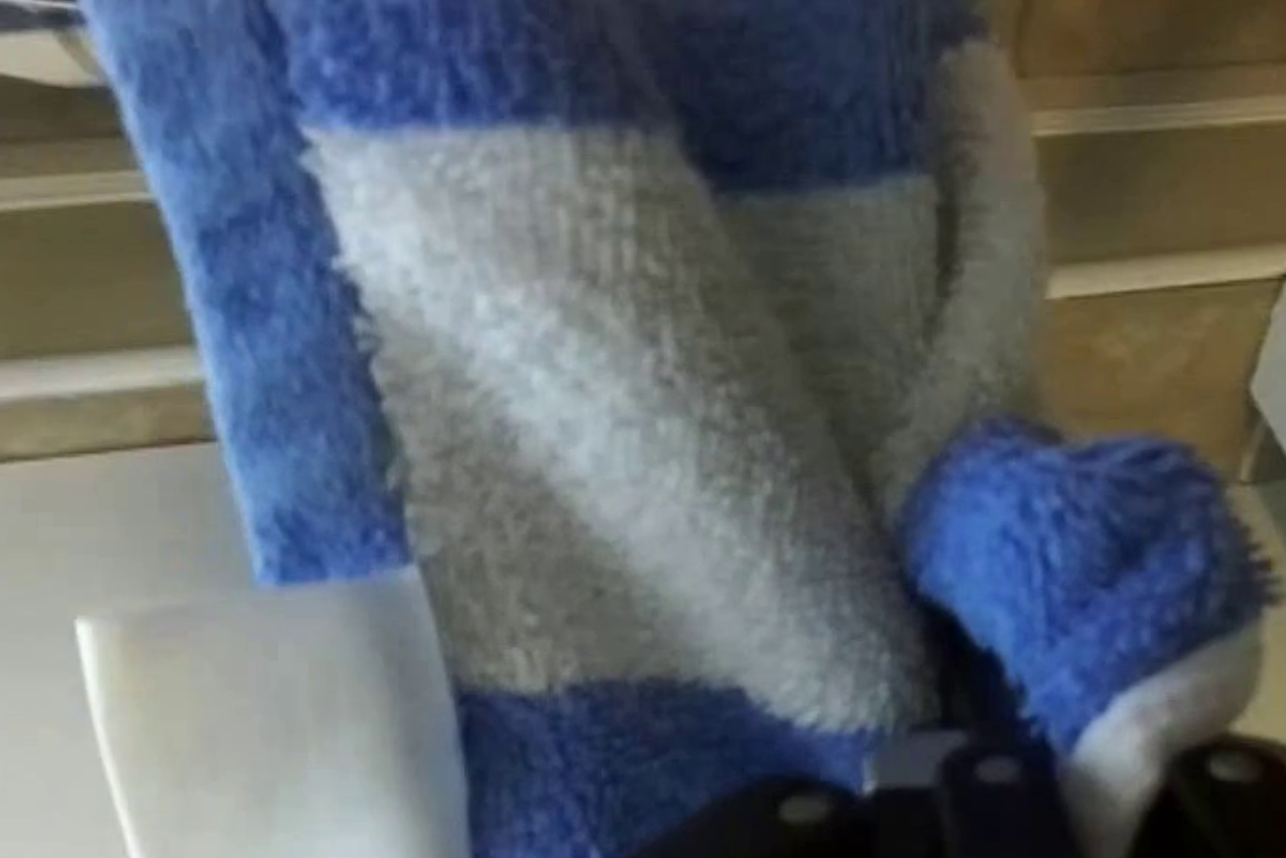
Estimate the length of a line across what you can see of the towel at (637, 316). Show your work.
Physical size ≈ 9.5 cm
Edges: (218, 432), (1036, 207)
Size in the image = sqrt((1036 - 218)^2 + (432 - 207)^2) = 848 px
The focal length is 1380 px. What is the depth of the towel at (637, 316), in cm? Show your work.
Distance = focal length * physical size / size in the image = 1380 * 9.5 / 848 = 15.5 cm
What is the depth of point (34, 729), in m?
1.064
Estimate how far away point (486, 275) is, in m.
0.142
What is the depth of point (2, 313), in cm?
124.3
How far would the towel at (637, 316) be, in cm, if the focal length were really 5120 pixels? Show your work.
Distance = focal length * physical size / size in the image = 5120 * 9.5 / 848 = 57.4 cm
